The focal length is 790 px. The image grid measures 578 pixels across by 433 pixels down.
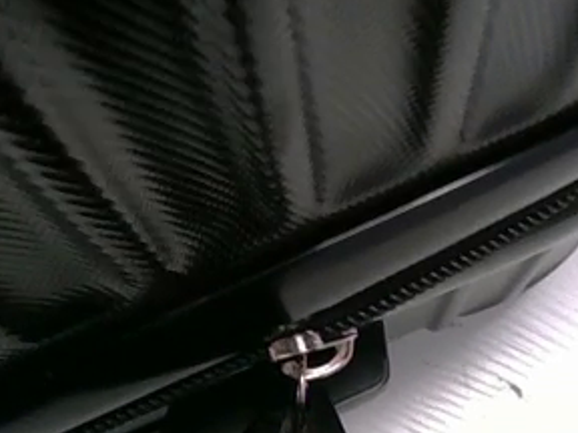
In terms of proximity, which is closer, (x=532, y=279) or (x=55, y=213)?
(x=55, y=213)

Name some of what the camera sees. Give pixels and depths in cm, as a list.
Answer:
- zipper track (502, 235): 13.7 cm

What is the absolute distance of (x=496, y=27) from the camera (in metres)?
0.094

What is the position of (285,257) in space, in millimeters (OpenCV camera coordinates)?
(0, 6, 114)

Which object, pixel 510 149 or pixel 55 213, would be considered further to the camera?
pixel 510 149

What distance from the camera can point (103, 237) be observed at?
0.094 meters

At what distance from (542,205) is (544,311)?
4.12 inches

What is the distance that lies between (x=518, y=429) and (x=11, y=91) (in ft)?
0.616

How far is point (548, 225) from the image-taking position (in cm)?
14.1

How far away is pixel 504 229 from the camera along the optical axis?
13.7 cm

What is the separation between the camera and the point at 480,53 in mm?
97

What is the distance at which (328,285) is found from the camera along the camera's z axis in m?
0.121

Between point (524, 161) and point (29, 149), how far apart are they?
76 millimetres

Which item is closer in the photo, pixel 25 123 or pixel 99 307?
pixel 25 123

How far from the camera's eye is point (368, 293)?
5.19 inches

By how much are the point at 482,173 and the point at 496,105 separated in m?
0.015

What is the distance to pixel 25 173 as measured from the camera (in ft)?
0.263

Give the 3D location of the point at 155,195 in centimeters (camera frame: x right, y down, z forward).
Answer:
(-1.5, -0.2, 9.1)
